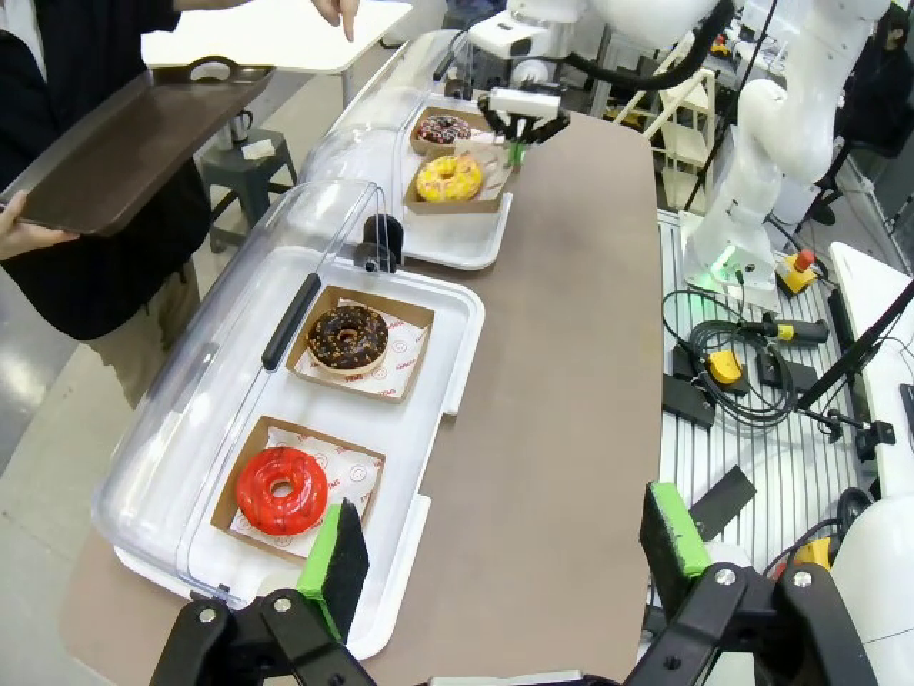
Let me know whether the chocolate donut located at (347, 339) exceeds 140 mm in width.
Answer: No
I want the one farther from the camera, the chocolate donut located at (347, 339) or the cardboard box located at (226, 506).
Answer: The chocolate donut
